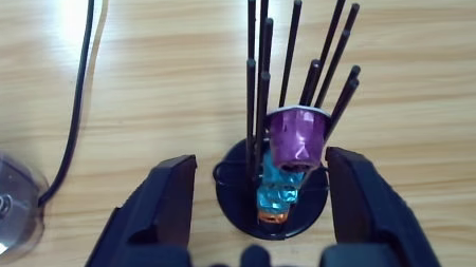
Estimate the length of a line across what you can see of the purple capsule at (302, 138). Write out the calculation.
Actual size ≈ 2.8 cm
Opposite edges: (269, 138), (326, 138)
Apparent size = 326 - 269 = 57 px
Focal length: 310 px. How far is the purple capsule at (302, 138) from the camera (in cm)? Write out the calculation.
Distance from the camera = focal length · actual size / apparent size = 310 · 2.8 / 57 = 15.2 cm
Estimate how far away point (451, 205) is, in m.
0.313
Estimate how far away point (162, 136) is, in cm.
33.1
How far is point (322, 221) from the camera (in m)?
0.305
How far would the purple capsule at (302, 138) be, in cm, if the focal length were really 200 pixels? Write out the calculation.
Distance from the camera = focal length · actual size / apparent size = 200 · 2.8 / 57 = 9.8 cm
